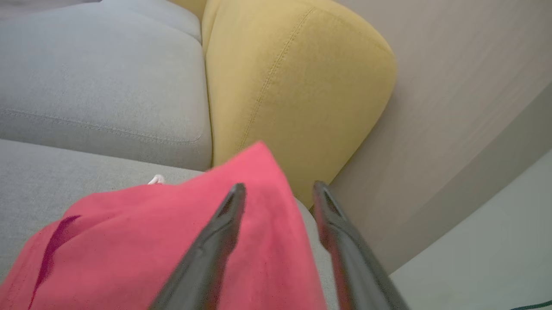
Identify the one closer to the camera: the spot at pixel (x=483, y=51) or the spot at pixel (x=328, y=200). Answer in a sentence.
Looking at the spot at pixel (x=483, y=51) and the spot at pixel (x=328, y=200), what sits nearer the lens is the spot at pixel (x=328, y=200).
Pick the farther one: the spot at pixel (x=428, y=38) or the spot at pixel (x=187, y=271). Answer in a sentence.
Of the pair the spot at pixel (x=428, y=38) and the spot at pixel (x=187, y=271), the one farther out is the spot at pixel (x=428, y=38).
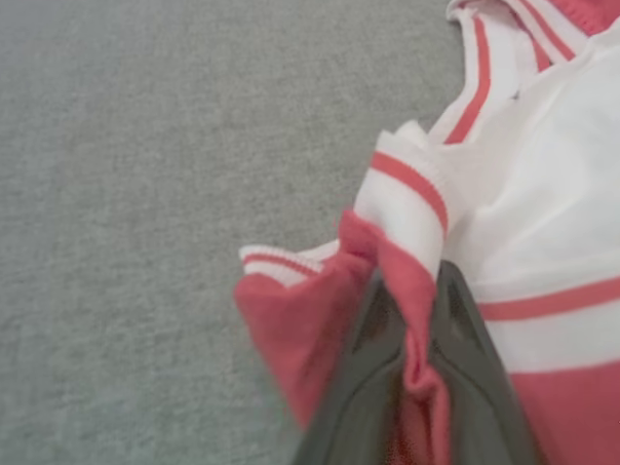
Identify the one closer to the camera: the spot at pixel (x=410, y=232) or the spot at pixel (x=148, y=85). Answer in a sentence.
Looking at the spot at pixel (x=410, y=232) and the spot at pixel (x=148, y=85), what sits nearer the lens is the spot at pixel (x=410, y=232).
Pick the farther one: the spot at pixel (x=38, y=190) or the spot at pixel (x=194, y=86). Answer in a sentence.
Of the pair the spot at pixel (x=38, y=190) and the spot at pixel (x=194, y=86), the one farther out is the spot at pixel (x=194, y=86).
